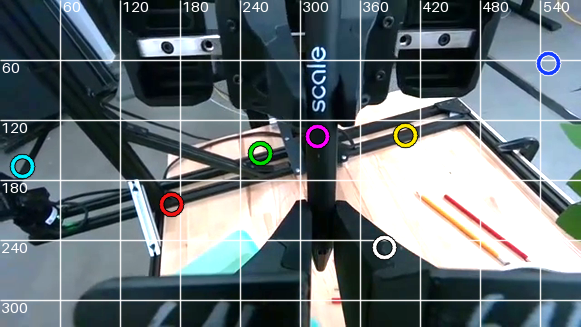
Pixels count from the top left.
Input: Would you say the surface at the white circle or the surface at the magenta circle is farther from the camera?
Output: surface at the magenta circle
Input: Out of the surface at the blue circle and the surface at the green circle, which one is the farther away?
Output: surface at the blue circle
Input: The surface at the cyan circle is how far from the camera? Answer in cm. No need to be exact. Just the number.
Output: 230
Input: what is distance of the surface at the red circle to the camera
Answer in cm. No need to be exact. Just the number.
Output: 65
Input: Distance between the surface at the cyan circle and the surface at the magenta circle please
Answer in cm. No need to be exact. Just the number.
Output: 310
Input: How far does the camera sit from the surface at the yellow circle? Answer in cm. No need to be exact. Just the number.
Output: 69
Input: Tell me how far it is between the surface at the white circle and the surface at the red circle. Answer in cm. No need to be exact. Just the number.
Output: 66
